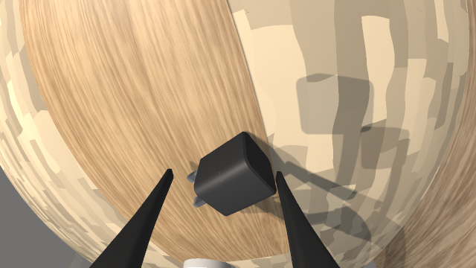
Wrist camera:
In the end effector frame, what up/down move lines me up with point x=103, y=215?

Down: 4.8 inches

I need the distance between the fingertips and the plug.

1.0 inches

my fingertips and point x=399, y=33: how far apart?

7.2 inches

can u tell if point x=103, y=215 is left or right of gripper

Left

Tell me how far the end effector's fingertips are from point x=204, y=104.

2.0 inches

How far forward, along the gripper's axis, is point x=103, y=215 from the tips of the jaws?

0.8 inches

